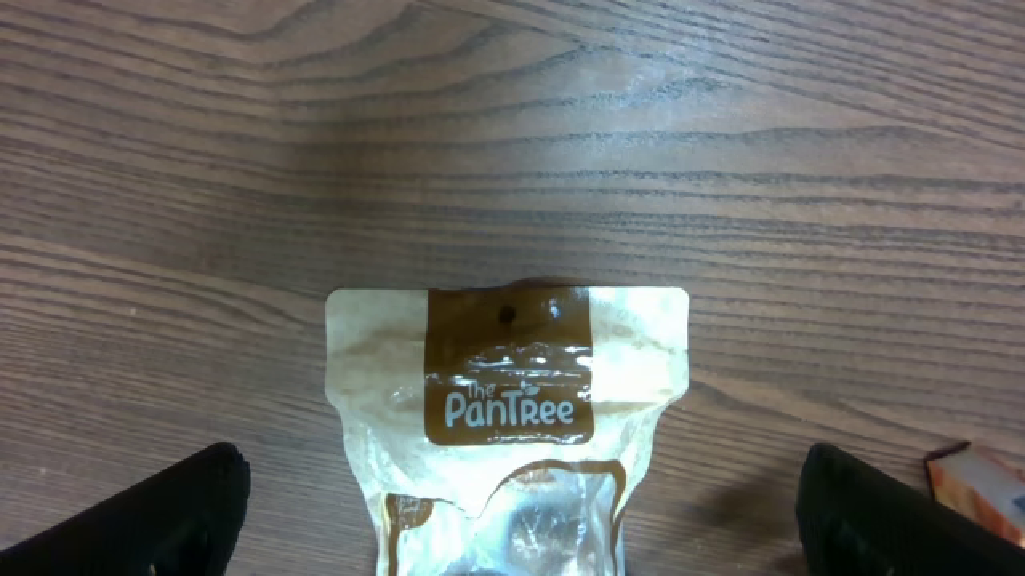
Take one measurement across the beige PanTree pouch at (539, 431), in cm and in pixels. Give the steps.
Physical size ≈ 13.7 cm
Edges: (345, 431), (654, 431)
Size in the image = 654 − 345 = 309 px
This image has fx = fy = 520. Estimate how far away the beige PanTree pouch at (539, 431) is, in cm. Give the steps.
Depth = focal length × physical size / size in the image = 520 × 13.7 / 309 = 23.1 cm
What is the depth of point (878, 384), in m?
0.24
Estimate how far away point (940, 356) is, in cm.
23.7
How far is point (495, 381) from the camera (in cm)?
21.5
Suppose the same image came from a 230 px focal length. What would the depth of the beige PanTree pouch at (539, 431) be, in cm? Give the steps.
Depth = focal length × physical size / size in the image = 230 × 13.7 / 309 = 10.2 cm
